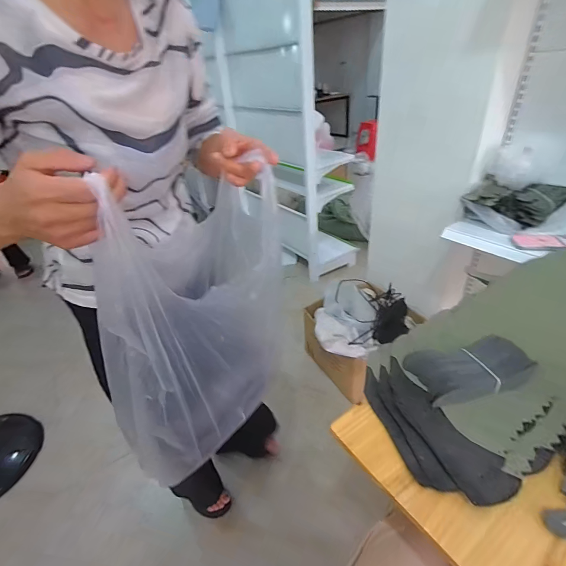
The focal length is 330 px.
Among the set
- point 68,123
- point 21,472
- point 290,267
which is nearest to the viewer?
point 68,123

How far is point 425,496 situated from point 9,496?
1.863m

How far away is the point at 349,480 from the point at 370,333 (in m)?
0.574

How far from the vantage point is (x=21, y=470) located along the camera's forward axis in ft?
4.940

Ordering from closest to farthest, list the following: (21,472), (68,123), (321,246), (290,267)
(68,123), (21,472), (321,246), (290,267)

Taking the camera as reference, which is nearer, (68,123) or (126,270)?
(126,270)

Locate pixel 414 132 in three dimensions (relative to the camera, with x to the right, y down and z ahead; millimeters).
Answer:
(590, -678, 1502)

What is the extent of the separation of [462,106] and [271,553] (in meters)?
1.845

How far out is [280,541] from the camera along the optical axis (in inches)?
49.62

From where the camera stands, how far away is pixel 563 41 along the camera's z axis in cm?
109.3

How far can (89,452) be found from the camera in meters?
1.654

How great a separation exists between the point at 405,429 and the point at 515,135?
4.081 feet

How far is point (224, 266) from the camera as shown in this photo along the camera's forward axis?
638 millimetres

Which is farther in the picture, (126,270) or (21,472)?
(21,472)

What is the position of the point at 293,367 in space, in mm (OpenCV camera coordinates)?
(52, 427, 1687)

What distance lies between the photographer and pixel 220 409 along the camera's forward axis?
547mm

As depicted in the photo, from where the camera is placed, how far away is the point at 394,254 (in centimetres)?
172.5

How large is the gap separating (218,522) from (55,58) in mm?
1383

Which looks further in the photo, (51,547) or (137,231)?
(51,547)

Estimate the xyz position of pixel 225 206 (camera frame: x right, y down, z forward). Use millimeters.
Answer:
(-97, -130, 567)

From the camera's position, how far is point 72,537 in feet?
4.057

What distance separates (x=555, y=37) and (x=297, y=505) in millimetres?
1888

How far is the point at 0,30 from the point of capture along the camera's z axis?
1.330ft
